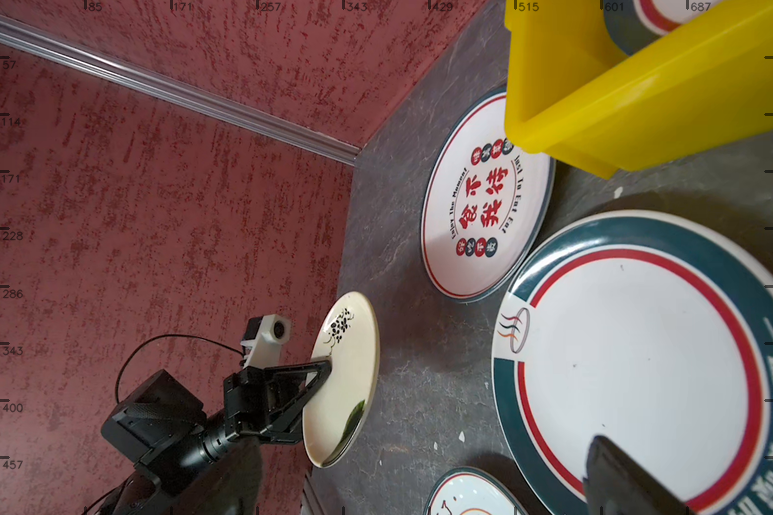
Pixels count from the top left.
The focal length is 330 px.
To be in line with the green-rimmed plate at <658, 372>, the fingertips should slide 0.134m right.
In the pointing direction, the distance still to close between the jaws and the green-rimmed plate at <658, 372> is 0.075m.
